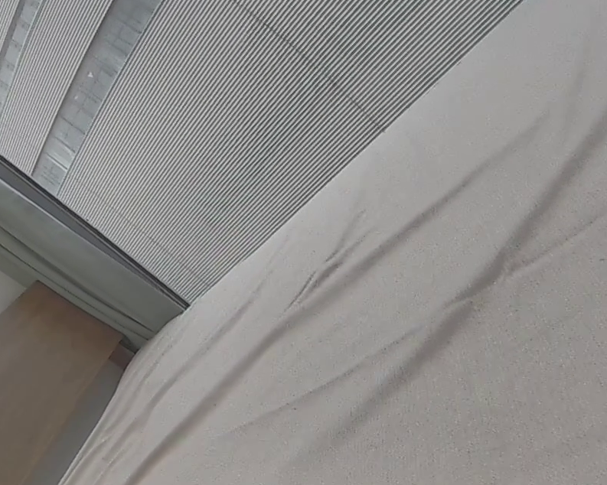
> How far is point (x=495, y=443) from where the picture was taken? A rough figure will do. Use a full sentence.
The image puts point (x=495, y=443) at a depth of 8 in.
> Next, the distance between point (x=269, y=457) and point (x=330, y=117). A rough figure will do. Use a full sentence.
Measured in 3D, the distance from point (x=269, y=457) to point (x=330, y=117) is 35 in.
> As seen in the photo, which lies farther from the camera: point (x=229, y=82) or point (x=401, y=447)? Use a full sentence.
Of point (x=229, y=82) and point (x=401, y=447), the camera is farther from point (x=229, y=82).
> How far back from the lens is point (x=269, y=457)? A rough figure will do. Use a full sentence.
Measured from the camera, point (x=269, y=457) is 13 in away.
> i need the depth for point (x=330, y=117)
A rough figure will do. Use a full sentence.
The z-distance from the camera to point (x=330, y=117) is 42 in.
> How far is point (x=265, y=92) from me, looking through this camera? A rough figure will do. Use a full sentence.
The z-distance from the camera to point (x=265, y=92) is 41 in.
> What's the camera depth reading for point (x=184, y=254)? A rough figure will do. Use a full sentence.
Point (x=184, y=254) appears at a camera distance of 50 in.
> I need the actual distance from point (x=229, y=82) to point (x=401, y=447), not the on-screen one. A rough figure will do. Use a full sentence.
The segment joining point (x=229, y=82) and point (x=401, y=447) has a length of 39 in.
